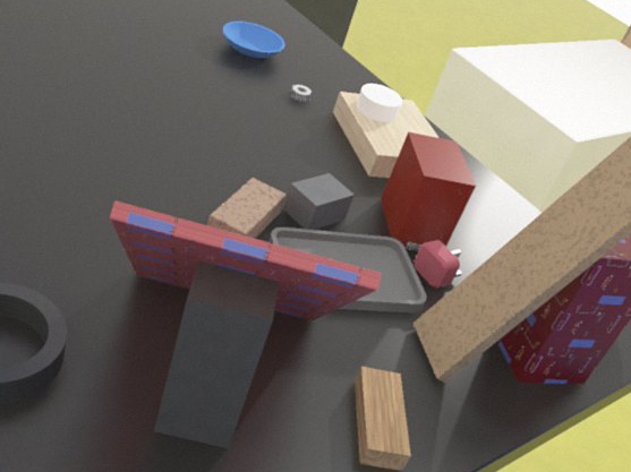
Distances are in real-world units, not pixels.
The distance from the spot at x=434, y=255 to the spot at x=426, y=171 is 8.5 cm.
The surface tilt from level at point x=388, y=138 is 0°.
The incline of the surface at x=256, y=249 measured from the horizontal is 43°.
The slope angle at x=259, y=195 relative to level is 0°.
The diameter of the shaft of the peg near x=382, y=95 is 5.4 cm.
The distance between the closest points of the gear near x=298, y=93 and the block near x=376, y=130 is 3.5 cm.
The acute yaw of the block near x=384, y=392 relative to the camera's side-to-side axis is 89°.
